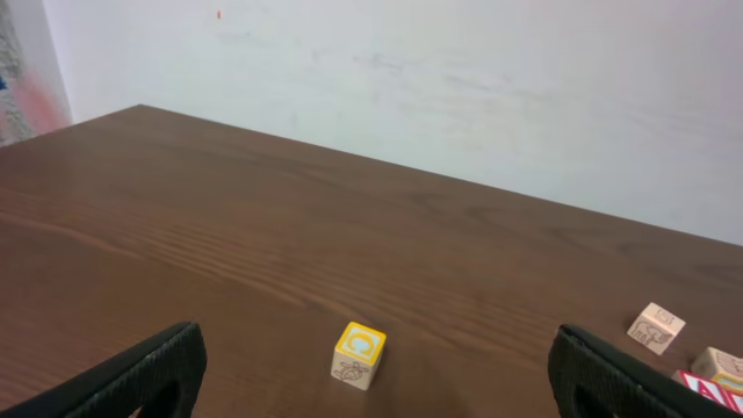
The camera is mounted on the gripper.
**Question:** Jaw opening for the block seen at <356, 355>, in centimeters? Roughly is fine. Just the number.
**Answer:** 3

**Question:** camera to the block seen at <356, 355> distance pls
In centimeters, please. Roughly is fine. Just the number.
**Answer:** 26

